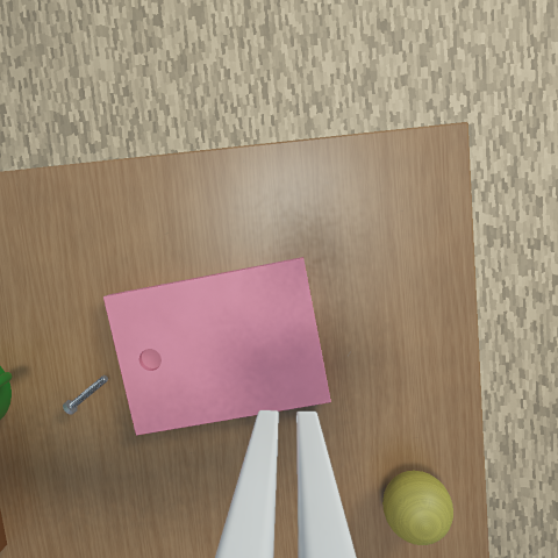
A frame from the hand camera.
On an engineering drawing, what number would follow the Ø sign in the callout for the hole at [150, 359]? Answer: Roughly 2.3 cm
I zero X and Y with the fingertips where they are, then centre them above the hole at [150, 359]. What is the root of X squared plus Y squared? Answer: Roughly 16.1 cm
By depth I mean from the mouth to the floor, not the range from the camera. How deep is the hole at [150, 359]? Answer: Roughly 0.8 cm
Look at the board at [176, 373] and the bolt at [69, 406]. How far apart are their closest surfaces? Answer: Roughly 2.0 cm
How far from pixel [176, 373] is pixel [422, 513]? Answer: Roughly 26.8 cm
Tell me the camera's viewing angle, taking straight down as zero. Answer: Roughly 7 degrees
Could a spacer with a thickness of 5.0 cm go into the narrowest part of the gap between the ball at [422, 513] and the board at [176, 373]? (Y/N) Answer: Y
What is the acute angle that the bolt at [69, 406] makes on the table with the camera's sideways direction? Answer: Roughly 39 degrees
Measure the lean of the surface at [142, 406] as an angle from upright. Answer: Roughly 90 degrees
